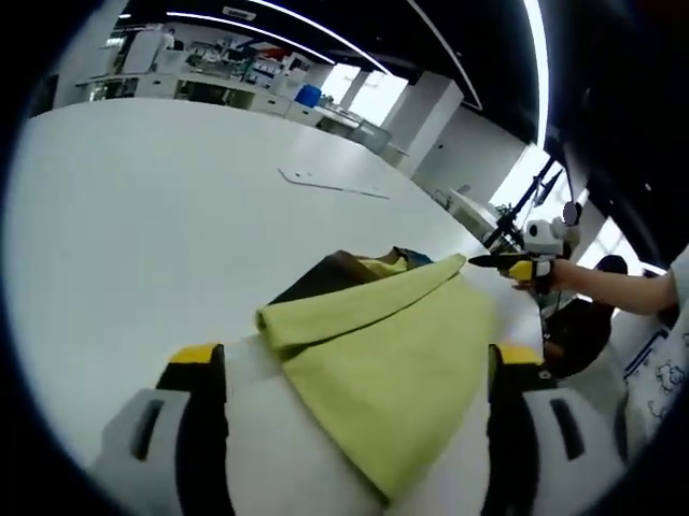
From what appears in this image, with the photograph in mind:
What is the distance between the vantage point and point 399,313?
8.99 inches

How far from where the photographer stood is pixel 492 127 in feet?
12.26

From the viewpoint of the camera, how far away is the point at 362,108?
5.13 meters

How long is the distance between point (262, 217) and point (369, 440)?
245mm

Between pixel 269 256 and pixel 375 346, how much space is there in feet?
0.42

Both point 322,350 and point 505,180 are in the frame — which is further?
point 505,180

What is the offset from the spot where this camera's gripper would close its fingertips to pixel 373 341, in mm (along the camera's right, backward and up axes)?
(19, -59, -24)

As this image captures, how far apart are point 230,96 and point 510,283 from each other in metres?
3.09

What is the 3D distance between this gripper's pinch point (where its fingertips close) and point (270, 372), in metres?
0.06

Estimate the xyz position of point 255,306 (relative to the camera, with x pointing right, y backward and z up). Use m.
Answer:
(-0.076, -0.162, -0.041)

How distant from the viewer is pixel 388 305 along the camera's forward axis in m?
0.22

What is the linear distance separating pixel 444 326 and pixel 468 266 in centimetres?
29.2

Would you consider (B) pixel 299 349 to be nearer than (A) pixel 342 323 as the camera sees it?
Yes

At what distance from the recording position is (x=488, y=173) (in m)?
4.00

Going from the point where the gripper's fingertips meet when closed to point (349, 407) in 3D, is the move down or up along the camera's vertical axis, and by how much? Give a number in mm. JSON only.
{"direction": "down", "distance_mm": 55}

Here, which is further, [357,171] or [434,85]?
[434,85]

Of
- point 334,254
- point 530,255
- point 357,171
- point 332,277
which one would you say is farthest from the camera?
point 357,171

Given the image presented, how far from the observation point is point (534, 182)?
77.3 cm

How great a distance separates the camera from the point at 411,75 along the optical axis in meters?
4.07

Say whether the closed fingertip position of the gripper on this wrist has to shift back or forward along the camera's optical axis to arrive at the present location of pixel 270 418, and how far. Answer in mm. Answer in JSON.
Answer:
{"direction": "back", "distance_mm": 20}

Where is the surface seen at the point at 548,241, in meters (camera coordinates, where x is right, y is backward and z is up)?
(0.338, -0.288, 0.021)

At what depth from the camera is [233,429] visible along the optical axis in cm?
8.6

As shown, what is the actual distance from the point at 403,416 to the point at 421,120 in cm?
442.1

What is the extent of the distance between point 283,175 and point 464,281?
1.228 feet

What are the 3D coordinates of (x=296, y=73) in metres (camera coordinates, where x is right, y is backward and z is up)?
(-0.570, -1.681, 1.790)

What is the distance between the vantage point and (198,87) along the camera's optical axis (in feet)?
5.75

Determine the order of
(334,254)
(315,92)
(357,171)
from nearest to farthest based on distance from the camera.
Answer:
(334,254), (357,171), (315,92)
